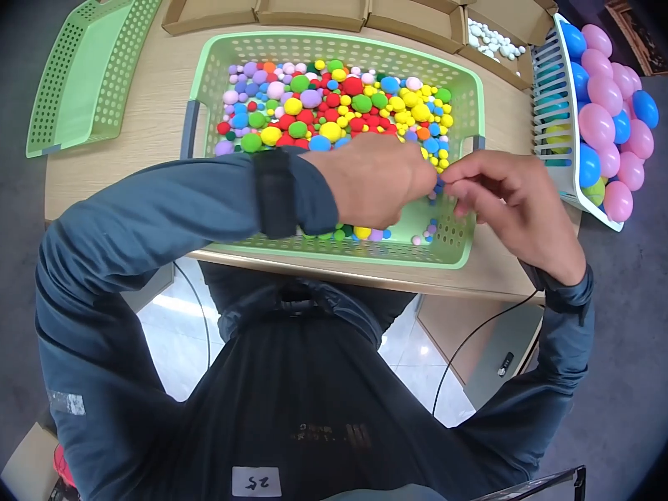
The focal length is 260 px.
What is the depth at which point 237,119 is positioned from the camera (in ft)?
0.912

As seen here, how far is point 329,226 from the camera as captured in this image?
185 millimetres

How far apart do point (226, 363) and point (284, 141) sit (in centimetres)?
29.8

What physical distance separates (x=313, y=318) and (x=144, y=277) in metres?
0.295

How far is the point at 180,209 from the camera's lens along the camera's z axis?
140 mm

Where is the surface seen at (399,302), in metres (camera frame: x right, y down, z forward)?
(0.157, 0.123, 0.589)

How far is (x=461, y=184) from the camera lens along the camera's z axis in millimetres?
205

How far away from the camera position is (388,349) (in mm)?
1263

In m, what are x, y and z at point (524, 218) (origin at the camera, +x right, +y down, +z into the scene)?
(0.151, -0.026, 0.161)

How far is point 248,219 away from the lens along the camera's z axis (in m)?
0.160

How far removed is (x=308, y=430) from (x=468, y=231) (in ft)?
0.909

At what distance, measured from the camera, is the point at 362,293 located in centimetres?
53.8

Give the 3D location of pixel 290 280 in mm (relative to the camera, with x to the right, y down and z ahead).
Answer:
(-79, 55, 467)

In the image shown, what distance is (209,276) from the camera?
55.0 centimetres

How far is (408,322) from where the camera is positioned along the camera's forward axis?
1247 mm
